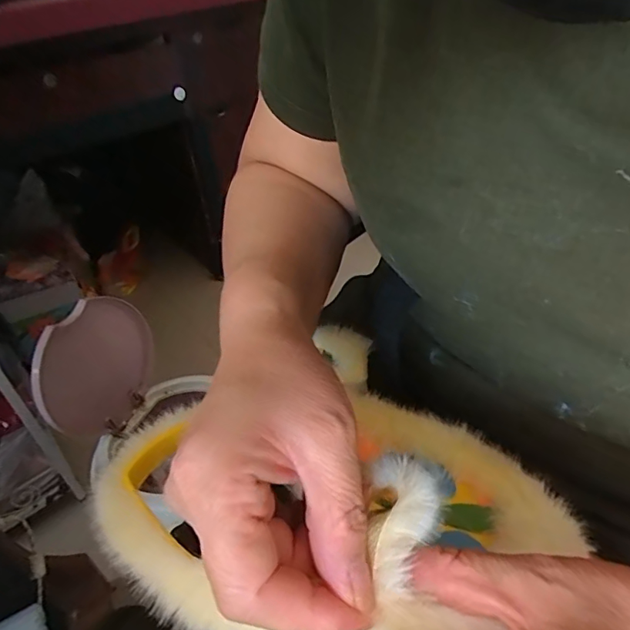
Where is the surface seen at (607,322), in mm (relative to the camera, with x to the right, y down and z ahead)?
(119, 3, 200)

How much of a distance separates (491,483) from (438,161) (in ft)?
0.536

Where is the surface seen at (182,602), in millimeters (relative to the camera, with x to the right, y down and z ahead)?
(-46, 101, 171)

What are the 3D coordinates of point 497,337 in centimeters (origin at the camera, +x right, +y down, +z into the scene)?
(9.4, 1.2, 25.2)

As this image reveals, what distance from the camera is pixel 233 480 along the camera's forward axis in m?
0.151

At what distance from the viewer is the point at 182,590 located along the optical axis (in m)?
0.173

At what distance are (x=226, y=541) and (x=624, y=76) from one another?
0.660 feet

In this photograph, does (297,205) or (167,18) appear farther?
(167,18)

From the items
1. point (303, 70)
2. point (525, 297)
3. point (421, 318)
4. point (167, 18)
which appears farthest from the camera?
point (167, 18)

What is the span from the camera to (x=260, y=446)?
0.520 feet

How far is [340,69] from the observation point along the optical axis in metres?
0.234

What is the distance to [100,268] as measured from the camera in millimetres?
1389

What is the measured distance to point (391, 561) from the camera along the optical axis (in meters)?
0.167

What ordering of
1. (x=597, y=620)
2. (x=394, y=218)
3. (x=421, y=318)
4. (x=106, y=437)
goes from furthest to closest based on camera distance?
(x=106, y=437) → (x=421, y=318) → (x=394, y=218) → (x=597, y=620)

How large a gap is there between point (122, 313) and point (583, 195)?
589 millimetres

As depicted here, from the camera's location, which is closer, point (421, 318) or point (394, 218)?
point (394, 218)

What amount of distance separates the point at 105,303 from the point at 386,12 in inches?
20.60

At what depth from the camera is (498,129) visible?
0.200m

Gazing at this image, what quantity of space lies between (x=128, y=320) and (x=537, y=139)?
0.584 m

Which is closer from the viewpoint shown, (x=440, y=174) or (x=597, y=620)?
(x=597, y=620)

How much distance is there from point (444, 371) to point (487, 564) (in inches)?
6.22

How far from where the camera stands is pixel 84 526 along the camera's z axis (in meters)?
0.908

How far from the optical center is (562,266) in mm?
199
